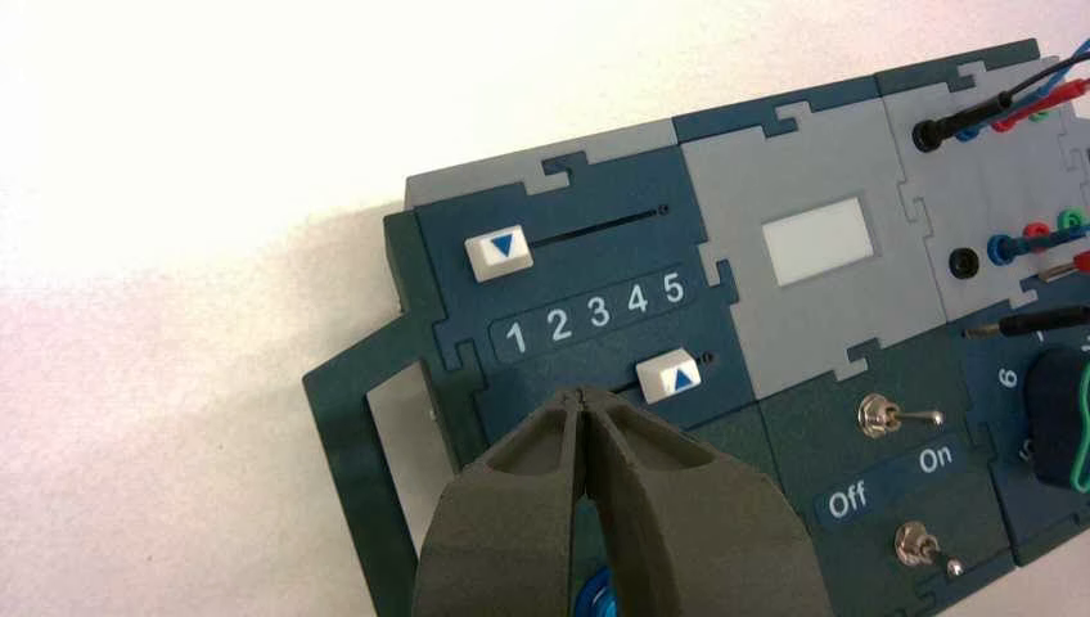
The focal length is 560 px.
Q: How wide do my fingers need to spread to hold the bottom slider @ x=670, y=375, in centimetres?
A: 1.4
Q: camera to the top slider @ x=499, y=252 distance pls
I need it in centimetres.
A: 17.0
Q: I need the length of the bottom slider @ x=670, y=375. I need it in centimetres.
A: 2.0
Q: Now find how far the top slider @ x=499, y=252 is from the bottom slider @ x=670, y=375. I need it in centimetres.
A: 6.9
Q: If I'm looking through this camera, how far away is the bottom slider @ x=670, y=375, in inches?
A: 7.2
